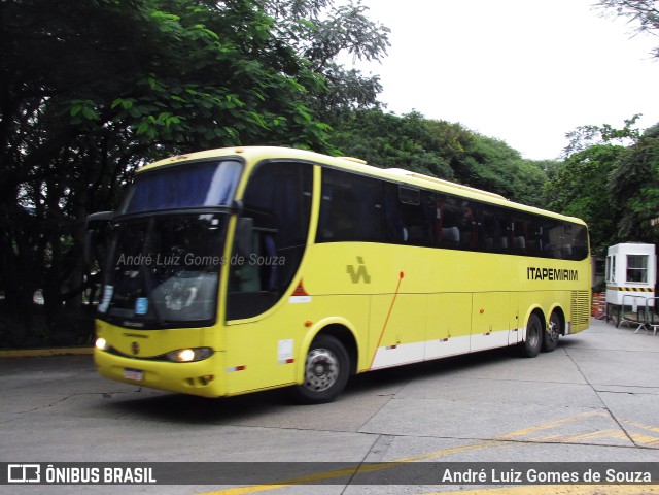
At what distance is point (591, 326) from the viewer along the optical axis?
2080 centimetres

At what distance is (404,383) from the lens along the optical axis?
9289mm

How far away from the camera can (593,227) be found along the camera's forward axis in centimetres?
2830

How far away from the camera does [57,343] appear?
14164mm

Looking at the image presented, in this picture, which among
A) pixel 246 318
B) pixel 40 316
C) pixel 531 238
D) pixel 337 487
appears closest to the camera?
pixel 337 487

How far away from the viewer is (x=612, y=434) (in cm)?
612

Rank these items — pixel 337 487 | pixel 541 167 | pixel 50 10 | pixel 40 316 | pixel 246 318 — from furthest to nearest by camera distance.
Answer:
1. pixel 541 167
2. pixel 40 316
3. pixel 50 10
4. pixel 246 318
5. pixel 337 487

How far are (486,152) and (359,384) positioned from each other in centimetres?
2978

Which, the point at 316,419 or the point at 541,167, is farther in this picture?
the point at 541,167

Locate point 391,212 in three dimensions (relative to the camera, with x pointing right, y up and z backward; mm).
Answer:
(956, 529, -8688)

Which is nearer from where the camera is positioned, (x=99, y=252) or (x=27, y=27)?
(x=27, y=27)

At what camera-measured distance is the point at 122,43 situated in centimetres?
1035

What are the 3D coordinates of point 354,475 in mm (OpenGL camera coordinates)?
(214, -1939, -4812)

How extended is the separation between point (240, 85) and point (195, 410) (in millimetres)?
6269

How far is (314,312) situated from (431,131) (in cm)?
2649

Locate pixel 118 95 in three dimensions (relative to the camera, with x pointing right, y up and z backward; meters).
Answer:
(-3.78, 2.72, -10.16)

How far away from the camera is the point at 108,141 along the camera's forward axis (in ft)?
46.0

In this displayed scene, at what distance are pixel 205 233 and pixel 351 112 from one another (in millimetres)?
16371

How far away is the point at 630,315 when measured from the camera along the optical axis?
22406 millimetres

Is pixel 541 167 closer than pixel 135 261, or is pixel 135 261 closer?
pixel 135 261

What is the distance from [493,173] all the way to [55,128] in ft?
90.1

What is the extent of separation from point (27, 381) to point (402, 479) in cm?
754

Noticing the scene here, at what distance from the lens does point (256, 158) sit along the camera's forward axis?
6.77m
